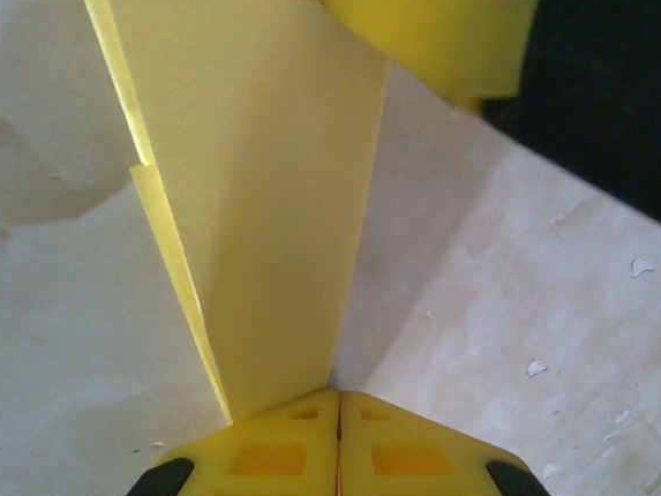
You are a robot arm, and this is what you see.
[request] What's the depth to the folded yellow paper at (275,198)? Answer in metres. Just the number.
[reply] 0.073
[request] i need the depth for point (25,335)
Answer in metres. Just the number.
[reply] 0.061
[request] For point (239,315) and point (542,345), whose distance to the camera is larger?
[reply] point (542,345)
[request] Would you say point (533,430) sits under 0.1 meters away from the camera? Reply YES or NO.
[reply] NO
[request] Depth to point (361,110), please. Answer in metres. Just the number.
[reply] 0.076
[request] Depth reading at point (207,378)? Answer in metres. Just the number.
[reply] 0.077
[request] What's the spatial distance between point (25,335) and the folded yellow paper at (275,198)? Answer in metres. Just the number.
[reply] 0.039
[request] How far is point (533,430) away from point (361,110)? Answer in metres. Just the number.
[reply] 0.122
